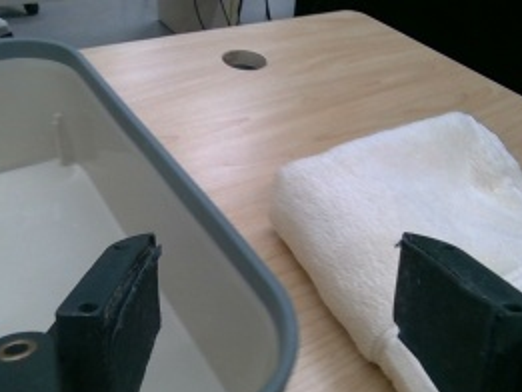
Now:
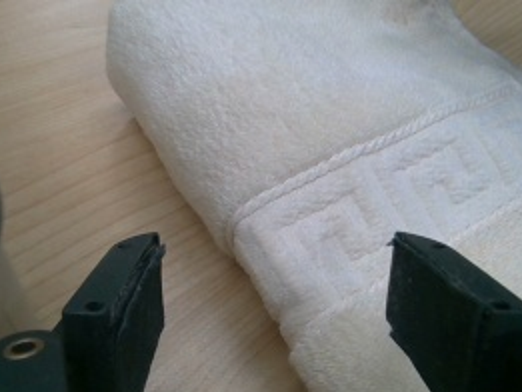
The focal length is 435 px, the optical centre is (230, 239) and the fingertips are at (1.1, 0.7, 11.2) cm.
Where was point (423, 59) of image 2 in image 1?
[509, 221]
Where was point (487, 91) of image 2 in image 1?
out of view
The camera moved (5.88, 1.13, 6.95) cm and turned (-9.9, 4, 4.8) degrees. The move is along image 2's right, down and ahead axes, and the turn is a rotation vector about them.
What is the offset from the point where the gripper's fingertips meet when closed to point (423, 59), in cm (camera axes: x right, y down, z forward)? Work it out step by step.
Match in image 1: (509, 221)
Lens distortion: small
Without the rotation = (509, 221) rotated by (9.9, -4, -4.8) degrees = (469, 125)
Disparity in y = 125 − 59 = 66 px
Pixels from centre = 125 − 239 = -114 px
Depth = (focal length × move down − pixels from centre × move ahead) / disparity = (435 × 1.13 − (-114) × 6.95) / 66 = (491.55 − (-792.3)) / 66 = 1283.85 / 66 = 19.5 cm
Right of the camera = (x − centre x) × depth / focal length = (423 − 230) × 19.5 / 435 = 8.7 cm
Down from the camera = (y − centre y) × depth / focal length = (59 − 239) × 19.5 / 435 = -8.1 cm
From the fingertips = (right, down, depth) − fingertips = (8.7, -8.1, 19.5) − (1.1, 0.7, 11.2) = (7.6, -8.8, 8.3) cm
Between the fingers? no
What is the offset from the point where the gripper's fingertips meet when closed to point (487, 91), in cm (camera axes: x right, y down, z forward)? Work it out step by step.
Match in image 1: out of view, so can't triangulate
Estimated depth ≈ 17.8 cm
Right of the camera = (x − centre x) × depth / focal length = (487 − 230) × 17.8 / 435 = 10.5 cm
Down from the camera = (y − centre y) × depth / focal length = (91 − 239) × 17.8 / 435 = -6.1 cm
From the fingertips = (right, down, depth) − fingertips = (10.5, -6.1, 17.8) − (1.1, 0.7, 11.2) = (9.4, -6.8, 6.6) cm
Between the fingers? no
